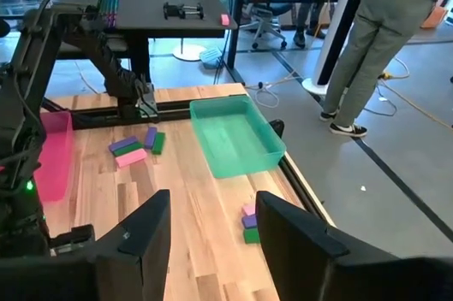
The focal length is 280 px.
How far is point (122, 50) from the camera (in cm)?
105.8
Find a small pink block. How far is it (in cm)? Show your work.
Position in the image: (134, 156)
Edges: (117, 163), (145, 152)
Span in the image = sqrt((145 - 117)^2 + (163 - 152)^2) = 30 px
Real span ≈ 7.7 cm
Distance from the camera = focal length * real span / span in the image = 280 * 7.7 / 30 = 71.9 cm
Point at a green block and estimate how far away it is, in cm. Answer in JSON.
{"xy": [160, 136], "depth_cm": 76.9}
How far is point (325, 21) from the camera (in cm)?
354.5
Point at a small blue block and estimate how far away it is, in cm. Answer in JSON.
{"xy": [246, 222], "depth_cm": 57.6}
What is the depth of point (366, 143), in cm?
213.2
